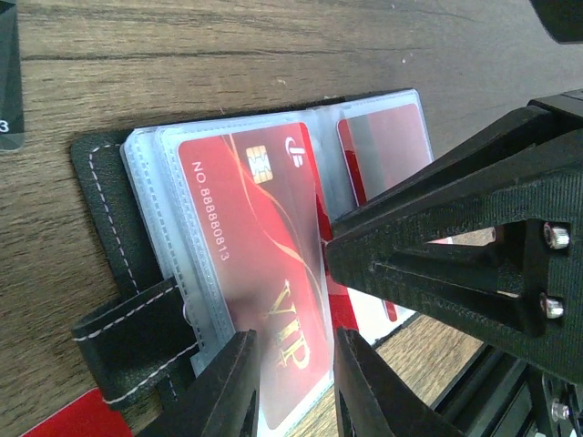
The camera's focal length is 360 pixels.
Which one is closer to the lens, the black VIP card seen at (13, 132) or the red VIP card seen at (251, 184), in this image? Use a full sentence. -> Between the black VIP card seen at (13, 132) and the red VIP card seen at (251, 184), the one that comes first in depth is the black VIP card.
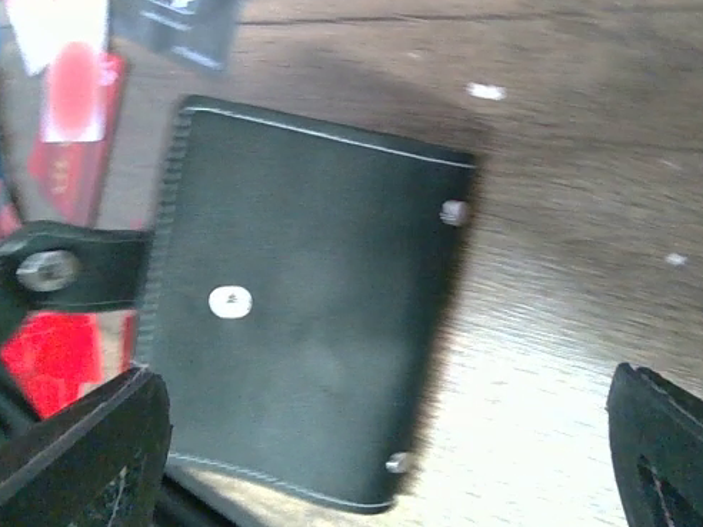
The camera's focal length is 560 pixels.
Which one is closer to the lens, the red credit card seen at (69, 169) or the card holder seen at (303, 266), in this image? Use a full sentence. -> Between the red credit card seen at (69, 169) and the card holder seen at (303, 266), the one that comes first in depth is the card holder.
